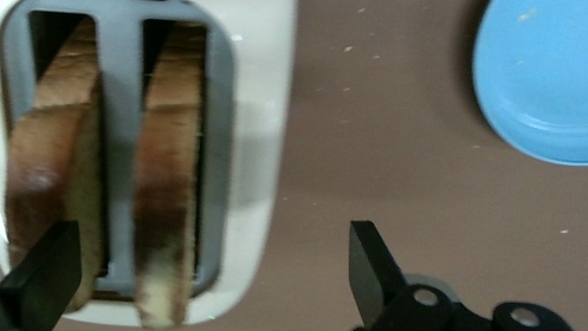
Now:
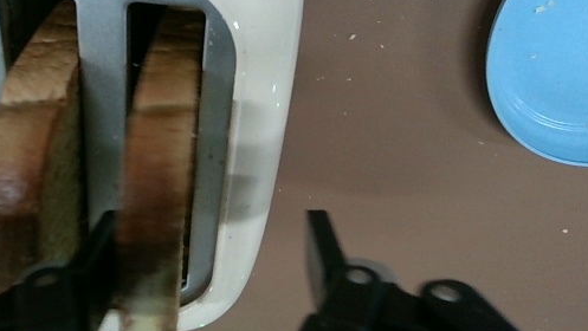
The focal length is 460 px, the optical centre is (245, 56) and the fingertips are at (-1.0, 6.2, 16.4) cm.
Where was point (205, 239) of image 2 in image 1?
[214, 232]
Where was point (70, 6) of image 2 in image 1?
[90, 24]
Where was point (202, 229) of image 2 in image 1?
[211, 223]
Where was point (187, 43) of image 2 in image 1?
[191, 53]
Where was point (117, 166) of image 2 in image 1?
[132, 162]
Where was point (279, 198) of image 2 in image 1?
[285, 204]
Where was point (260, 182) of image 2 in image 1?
[263, 178]
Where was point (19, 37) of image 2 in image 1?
[46, 53]
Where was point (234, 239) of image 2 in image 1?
[241, 231]
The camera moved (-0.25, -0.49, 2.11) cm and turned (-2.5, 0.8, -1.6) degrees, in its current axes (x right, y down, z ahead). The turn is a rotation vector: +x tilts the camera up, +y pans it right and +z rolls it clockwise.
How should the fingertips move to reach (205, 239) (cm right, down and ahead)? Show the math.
In image 1: (214, 232)
Lens distortion: small
Corrected for the turn = (214, 232) rotated by (2.5, -0.8, 1.6) degrees = (204, 209)
Parallax in y = 209 - 239 = -30 px
Pixels from centre = 209 - 56 = 153 px
Depth = (focal length · move down - pixels from centre · move ahead) / parallax = (460 · (-0.49) - 153 · 2.11) / (-30) = (-225.4 - 322.83) / (-30) = -548.23 / (-30) = 18.3 cm
Right of the camera = (x - centre x) · depth / focal length = (205 - 245) · 18.3 / 460 = -1.6 cm
Down from the camera = (y - centre y) · depth / focal length = (239 - 56) · 18.3 / 460 = 7.3 cm
From the fingertips = (right, down, depth) - fingertips = (-1.6, 7.3, 18.3) - (-1.0, 6.2, 16.4) = (-0.6, 1.1, 1.9) cm
Is that point where the fingertips would close? no
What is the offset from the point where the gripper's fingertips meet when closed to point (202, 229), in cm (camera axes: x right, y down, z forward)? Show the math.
In image 1: (211, 223)
Lens distortion: small
Corrected for the turn = (211, 223) rotated by (2.5, -0.8, 1.6) degrees = (201, 200)
Parallax in y = 200 - 229 = -29 px
Pixels from centre = 200 - 56 = 144 px
Depth = (focal length · move down - pixels from centre · move ahead) / parallax = (460 · (-0.49) - 144 · 2.11) / (-29) = (-225.4 - 303.84) / (-29) = -529.24 / (-29) = 18.2 cm
Right of the camera = (x - centre x) · depth / focal length = (202 - 245) · 18.2 / 460 = -1.7 cm
Down from the camera = (y - centre y) · depth / focal length = (229 - 56) · 18.2 / 460 = 6.8 cm
From the fingertips = (right, down, depth) - fingertips = (-1.7, 6.8, 18.2) - (-1.0, 6.2, 16.4) = (-0.7, 0.6, 1.8) cm
Is that point where the fingertips would close? no
